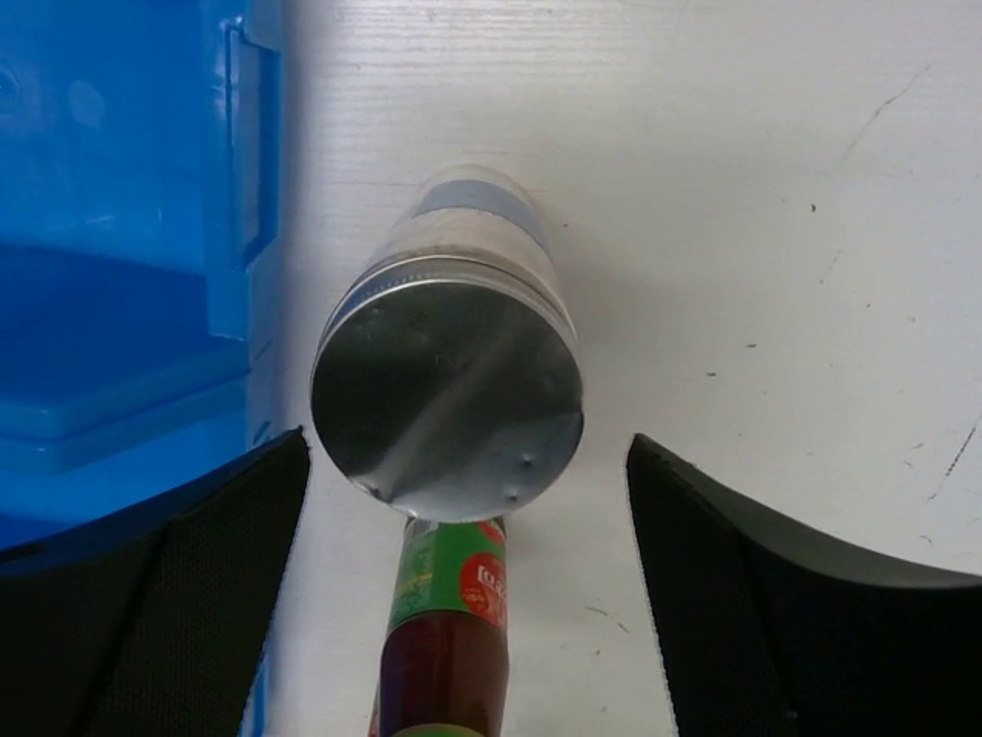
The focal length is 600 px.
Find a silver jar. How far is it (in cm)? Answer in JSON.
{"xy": [448, 384], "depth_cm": 12.0}
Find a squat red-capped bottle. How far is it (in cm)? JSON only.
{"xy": [445, 653], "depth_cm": 22.8}
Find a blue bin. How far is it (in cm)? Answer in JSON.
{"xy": [141, 103], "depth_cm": 22.9}
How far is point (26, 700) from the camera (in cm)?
6.4
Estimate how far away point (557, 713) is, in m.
0.401
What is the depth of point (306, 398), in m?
0.291
